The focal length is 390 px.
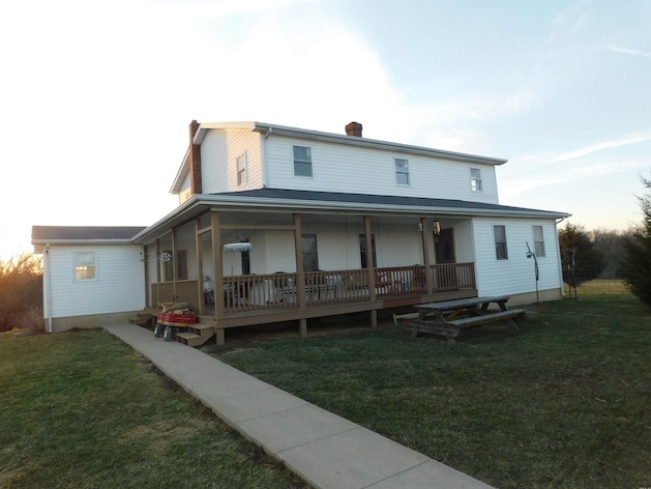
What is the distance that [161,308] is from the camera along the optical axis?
12.4 m

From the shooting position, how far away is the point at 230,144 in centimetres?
1400

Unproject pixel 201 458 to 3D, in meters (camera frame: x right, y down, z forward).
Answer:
(-1.09, 1.88, 3.41)

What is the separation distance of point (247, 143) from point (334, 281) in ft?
18.4

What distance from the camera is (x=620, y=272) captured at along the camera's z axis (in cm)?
1253

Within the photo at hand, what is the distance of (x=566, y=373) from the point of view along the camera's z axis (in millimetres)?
5652

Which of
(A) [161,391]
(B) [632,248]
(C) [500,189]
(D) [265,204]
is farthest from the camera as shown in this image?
(C) [500,189]

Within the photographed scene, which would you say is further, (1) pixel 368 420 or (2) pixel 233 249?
(2) pixel 233 249

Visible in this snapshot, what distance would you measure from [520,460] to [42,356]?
9919mm

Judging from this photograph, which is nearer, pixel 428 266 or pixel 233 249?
pixel 233 249

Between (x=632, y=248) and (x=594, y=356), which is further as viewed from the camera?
(x=632, y=248)

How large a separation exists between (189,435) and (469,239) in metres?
12.0

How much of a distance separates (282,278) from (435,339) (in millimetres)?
4000

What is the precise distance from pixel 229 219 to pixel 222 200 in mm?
3062

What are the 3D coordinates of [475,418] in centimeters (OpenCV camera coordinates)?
(157, 181, 407)

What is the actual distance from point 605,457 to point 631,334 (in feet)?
22.6

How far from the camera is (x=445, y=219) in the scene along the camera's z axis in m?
13.9

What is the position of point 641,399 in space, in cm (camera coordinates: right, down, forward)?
(366, 179, 450)

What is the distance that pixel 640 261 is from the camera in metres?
12.0

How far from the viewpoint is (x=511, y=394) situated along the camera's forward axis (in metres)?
4.80

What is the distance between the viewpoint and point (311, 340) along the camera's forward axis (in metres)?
9.34

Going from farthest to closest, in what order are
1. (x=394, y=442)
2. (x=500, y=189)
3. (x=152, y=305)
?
(x=500, y=189) > (x=152, y=305) > (x=394, y=442)

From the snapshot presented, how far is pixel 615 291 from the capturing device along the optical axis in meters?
19.7
